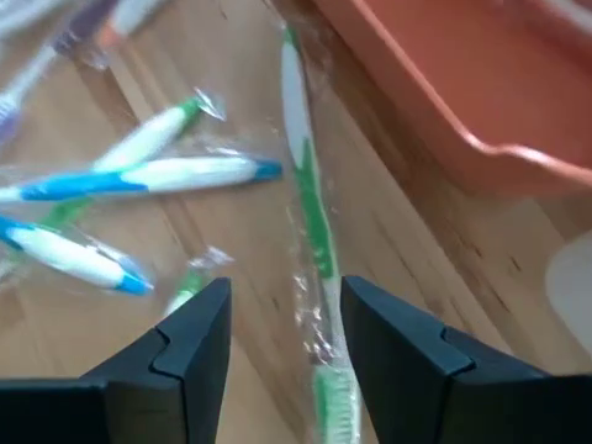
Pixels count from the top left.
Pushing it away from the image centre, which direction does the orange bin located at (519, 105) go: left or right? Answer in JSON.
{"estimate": "right"}
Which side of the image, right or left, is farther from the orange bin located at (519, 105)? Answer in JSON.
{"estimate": "left"}
